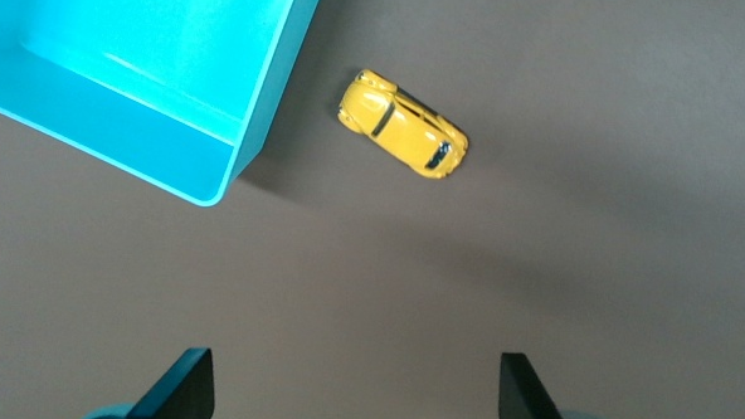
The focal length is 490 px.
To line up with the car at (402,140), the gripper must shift right.
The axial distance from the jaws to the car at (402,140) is 216 mm.
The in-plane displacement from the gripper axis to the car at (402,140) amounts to 21 mm right and 86 mm up.
